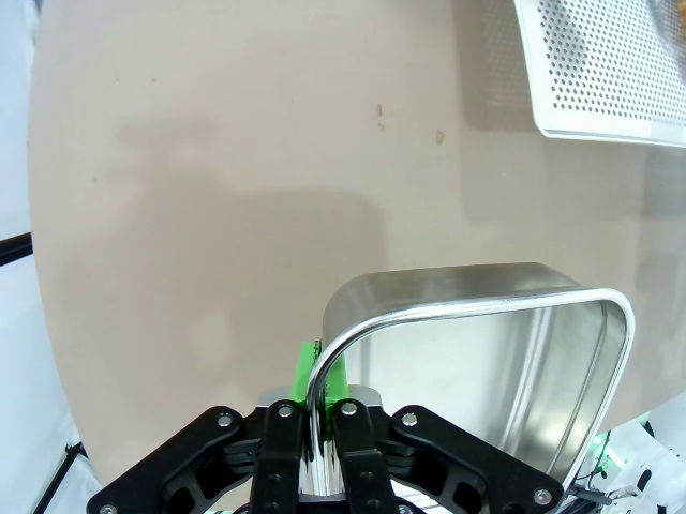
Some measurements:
From the lens, the spot at x=99, y=186 is about 0.28 m away.
The estimated depth of the spot at x=213, y=342 from the camera is 0.33 m.
Of the spot at x=651, y=466 and the spot at x=91, y=431, the more distant from the viewpoint is the spot at x=651, y=466.
Measured point to point, the spot at x=213, y=342 and the spot at x=346, y=115 are 0.23 m apart.
From the lens, the spot at x=346, y=115 is about 0.30 m away.
